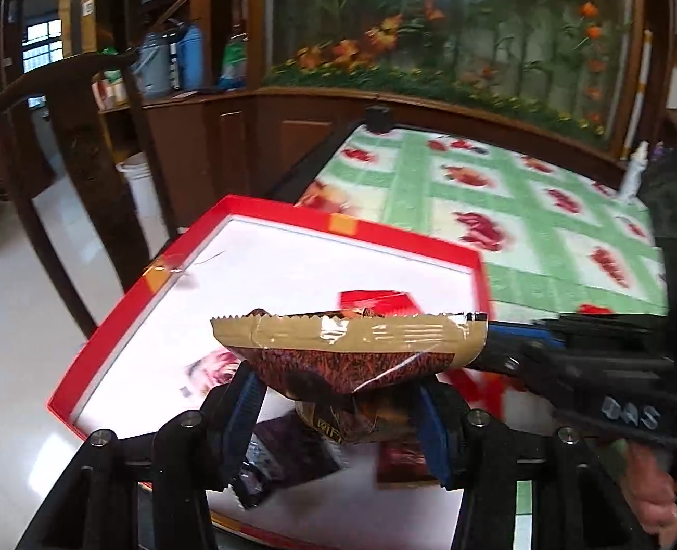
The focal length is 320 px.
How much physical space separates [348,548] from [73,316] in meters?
0.542

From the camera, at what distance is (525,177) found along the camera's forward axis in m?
0.543

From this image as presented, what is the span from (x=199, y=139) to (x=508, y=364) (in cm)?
153.4

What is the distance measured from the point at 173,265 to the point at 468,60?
144.2cm

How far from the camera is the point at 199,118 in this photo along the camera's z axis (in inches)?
48.39

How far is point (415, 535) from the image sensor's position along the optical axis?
0.126m

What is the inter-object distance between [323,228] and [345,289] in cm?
7.4

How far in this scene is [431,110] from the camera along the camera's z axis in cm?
119.2

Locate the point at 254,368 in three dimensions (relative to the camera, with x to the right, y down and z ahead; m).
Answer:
(-0.026, 0.029, 0.095)

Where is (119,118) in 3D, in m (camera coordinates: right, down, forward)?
(-1.273, -0.915, 1.382)

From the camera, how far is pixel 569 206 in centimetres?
46.9

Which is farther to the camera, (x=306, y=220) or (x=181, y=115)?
(x=181, y=115)

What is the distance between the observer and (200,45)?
1145mm

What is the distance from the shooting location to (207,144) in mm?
1306

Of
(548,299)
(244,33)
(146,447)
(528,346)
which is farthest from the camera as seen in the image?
(244,33)

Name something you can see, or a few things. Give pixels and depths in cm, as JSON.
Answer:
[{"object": "dark purple-black packet", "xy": [282, 458], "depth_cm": 14.9}, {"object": "snack packet", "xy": [349, 348], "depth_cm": 8.5}, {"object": "red tray", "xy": [89, 374], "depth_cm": 15.8}, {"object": "worktop", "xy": [532, 203], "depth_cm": 45.6}]

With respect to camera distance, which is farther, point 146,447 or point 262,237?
point 262,237

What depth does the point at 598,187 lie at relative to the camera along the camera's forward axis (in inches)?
23.65
